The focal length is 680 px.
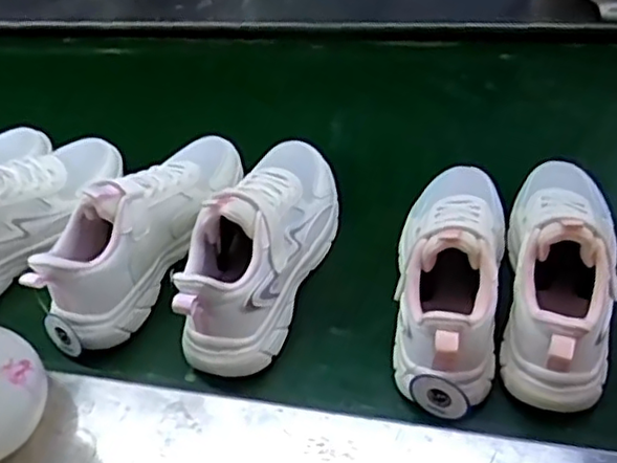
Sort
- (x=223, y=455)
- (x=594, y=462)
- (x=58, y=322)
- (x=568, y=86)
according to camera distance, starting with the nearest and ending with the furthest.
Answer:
(x=594, y=462) → (x=223, y=455) → (x=58, y=322) → (x=568, y=86)

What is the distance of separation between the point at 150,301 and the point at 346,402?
0.738 feet

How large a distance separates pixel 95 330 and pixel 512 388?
0.361 m

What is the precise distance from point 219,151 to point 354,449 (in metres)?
0.365

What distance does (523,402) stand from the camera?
531mm

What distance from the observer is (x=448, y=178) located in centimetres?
64.8

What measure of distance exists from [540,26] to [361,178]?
0.326 meters

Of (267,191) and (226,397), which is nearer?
(226,397)

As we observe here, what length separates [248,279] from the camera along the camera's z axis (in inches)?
22.12

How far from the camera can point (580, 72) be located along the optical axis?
0.863 metres

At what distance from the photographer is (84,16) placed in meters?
1.098

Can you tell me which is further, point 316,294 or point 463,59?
point 463,59

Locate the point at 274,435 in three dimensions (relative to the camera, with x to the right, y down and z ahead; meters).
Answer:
(-0.026, 0.158, 0.528)

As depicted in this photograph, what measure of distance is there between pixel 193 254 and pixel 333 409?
0.183 m

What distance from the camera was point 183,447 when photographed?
531 mm

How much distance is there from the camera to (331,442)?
1.694 feet

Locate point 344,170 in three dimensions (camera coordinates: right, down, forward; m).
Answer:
(0.041, -0.070, 0.783)

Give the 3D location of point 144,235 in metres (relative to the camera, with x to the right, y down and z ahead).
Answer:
(-0.150, 0.003, 0.625)

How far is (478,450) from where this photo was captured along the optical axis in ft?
1.609

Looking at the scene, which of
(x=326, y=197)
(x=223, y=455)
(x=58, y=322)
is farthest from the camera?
(x=326, y=197)

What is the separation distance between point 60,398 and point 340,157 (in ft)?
1.309

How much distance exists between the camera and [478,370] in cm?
53.3
